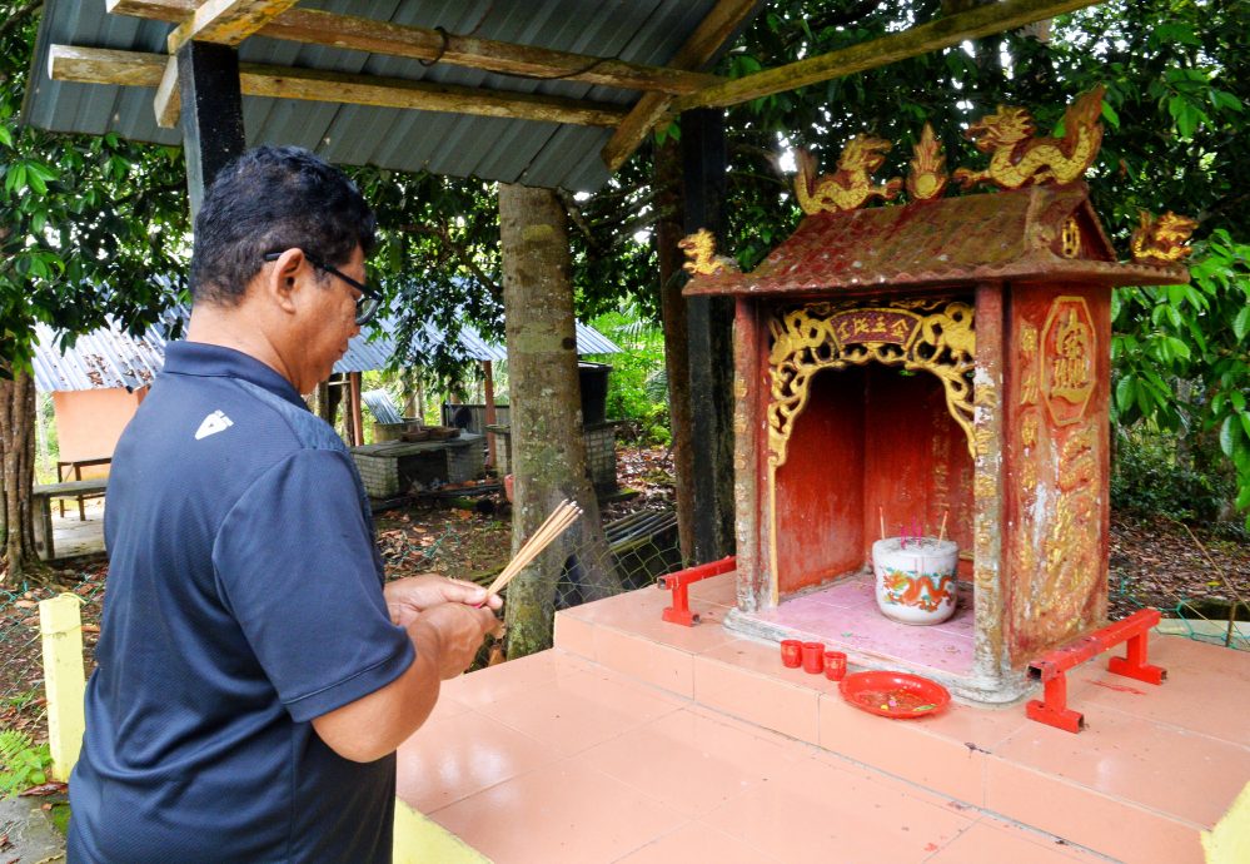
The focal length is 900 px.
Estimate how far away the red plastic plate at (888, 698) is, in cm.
302.0
